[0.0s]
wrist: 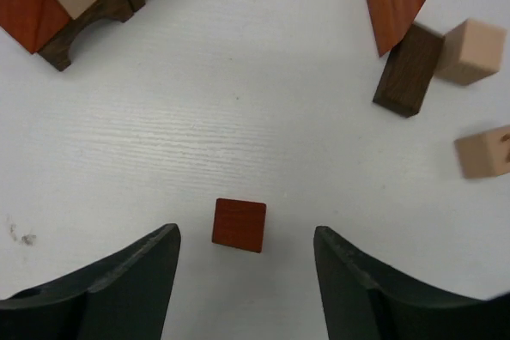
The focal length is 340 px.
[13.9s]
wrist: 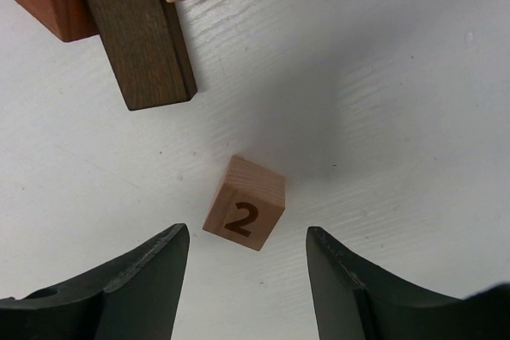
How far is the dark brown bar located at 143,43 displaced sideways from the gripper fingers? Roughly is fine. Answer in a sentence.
The left-right offset of the dark brown bar located at 143,43 with respect to the end effector is 4 cm to the left.
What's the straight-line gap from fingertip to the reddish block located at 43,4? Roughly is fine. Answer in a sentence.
Measured from the fingertips, the reddish block located at 43,4 is 11 cm away.
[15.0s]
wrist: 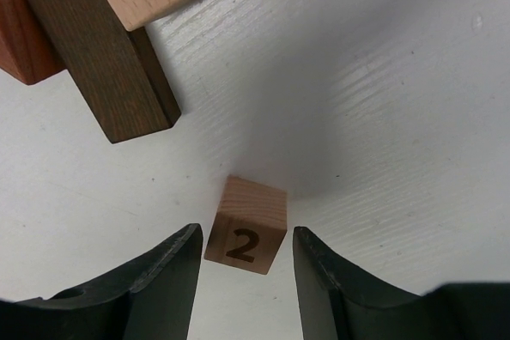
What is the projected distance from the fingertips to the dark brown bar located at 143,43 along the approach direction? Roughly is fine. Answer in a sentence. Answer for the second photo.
The dark brown bar located at 143,43 lies ahead of the gripper tips, along the gripper axis, by 5 cm.
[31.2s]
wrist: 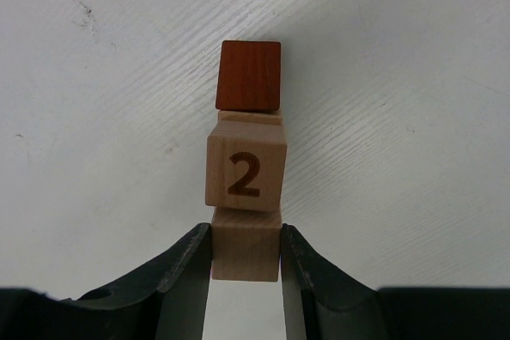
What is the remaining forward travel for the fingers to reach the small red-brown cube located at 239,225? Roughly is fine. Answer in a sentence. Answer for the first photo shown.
Along the gripper's pointing direction, the small red-brown cube located at 239,225 lies ahead of the fingertips by 3 cm.
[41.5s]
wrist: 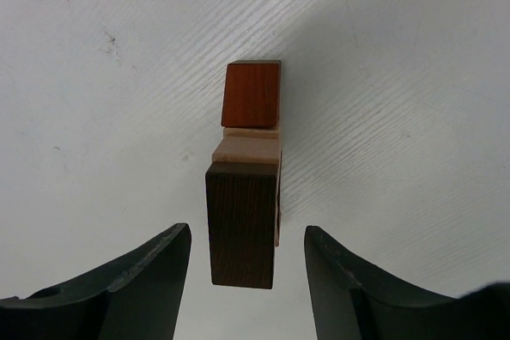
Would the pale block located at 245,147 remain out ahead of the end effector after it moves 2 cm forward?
Yep
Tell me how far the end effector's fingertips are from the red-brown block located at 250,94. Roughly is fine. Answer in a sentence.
The Euclidean distance from the gripper fingertips to the red-brown block located at 250,94 is 8 cm.
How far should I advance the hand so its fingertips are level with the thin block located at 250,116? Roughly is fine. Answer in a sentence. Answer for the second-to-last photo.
Looking down the gripper's axis, the fingertips are behind the thin block located at 250,116 by 4 cm.
